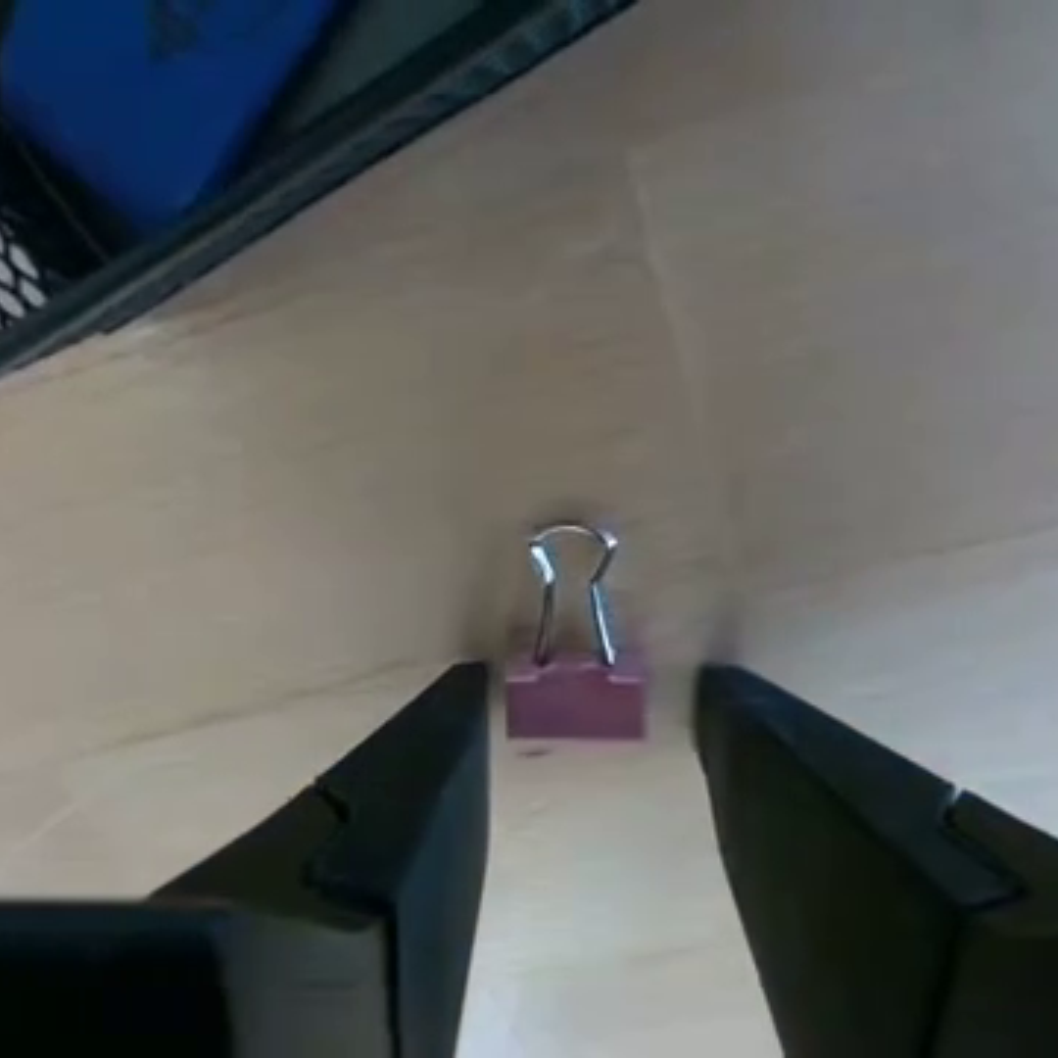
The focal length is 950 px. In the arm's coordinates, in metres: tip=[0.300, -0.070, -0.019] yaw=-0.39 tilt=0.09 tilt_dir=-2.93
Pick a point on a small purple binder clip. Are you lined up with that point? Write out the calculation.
Small purple binder clip: at (574, 697)
Spot straight below the gripper: (575, 705)
Error right in the picture ~ 0.000 m
Error up in the picture ~ 0.009 m
Picture right, in the arm's axes = (cos(yaw), sin(yaw)) = (cos(-0.39), sin(-0.39)) = (0.925, -0.380)
Picture up, in the arm's axes = (-sin(yaw), cos(yaw)) = (0.380, 0.925)
Move = error right * picture right + error up * picture up = 0.000 * (0.925, -0.380) + 0.009 * (0.380, 0.925) = (0.003, 0.008) m
New position = tip + move = (0.300, -0.070) + (0.003, 0.008) = (0.303, -0.062) m
Distance to move = sqrt(0.003**2 + 0.008**2) = 0.009 m
Lined up (within 0.02 m)? 0.009 < 0.02, so yes
